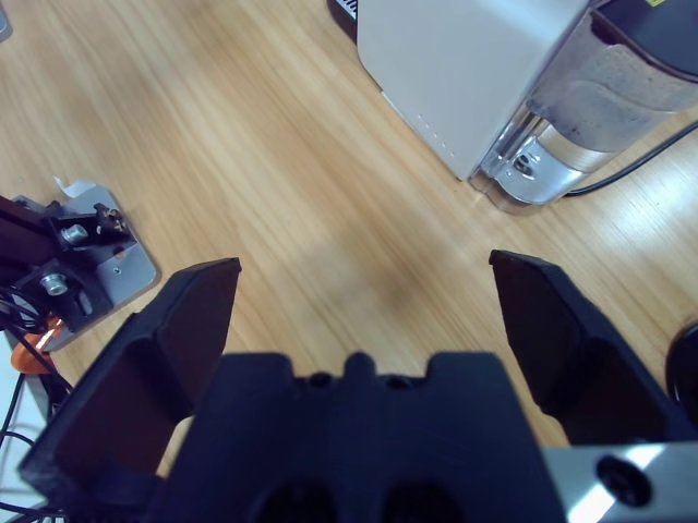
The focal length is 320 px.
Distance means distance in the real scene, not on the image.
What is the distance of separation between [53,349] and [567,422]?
349 mm

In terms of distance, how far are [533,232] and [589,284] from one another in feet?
0.22

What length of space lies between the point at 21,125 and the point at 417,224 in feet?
1.34

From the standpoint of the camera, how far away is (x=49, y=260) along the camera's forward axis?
236 millimetres

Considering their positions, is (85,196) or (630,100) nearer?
(630,100)

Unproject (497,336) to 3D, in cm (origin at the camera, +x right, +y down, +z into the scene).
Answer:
(11.9, 5.0, 27.6)

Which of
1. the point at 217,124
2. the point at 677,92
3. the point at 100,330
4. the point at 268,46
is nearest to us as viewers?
the point at 677,92

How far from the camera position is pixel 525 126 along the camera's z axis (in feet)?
0.73

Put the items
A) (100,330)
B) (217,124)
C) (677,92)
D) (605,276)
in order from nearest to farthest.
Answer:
(677,92)
(100,330)
(605,276)
(217,124)

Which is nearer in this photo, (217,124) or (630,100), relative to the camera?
(630,100)

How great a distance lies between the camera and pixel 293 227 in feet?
0.96

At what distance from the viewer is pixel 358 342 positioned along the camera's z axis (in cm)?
27.1

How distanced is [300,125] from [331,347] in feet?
0.71

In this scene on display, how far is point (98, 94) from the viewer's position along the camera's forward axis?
322mm

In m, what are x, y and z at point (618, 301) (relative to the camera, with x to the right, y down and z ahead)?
(0.232, 0.021, 0.286)

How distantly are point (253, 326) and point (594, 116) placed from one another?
0.898 ft

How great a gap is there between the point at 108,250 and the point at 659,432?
33.5 centimetres

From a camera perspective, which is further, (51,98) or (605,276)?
(51,98)

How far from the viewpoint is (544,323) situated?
0.09m

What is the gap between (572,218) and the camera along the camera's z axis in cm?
30.3

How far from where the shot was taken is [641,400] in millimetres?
61

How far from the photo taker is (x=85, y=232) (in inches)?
9.98

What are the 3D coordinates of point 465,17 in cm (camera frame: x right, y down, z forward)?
(6.7, -16.3, 20.1)
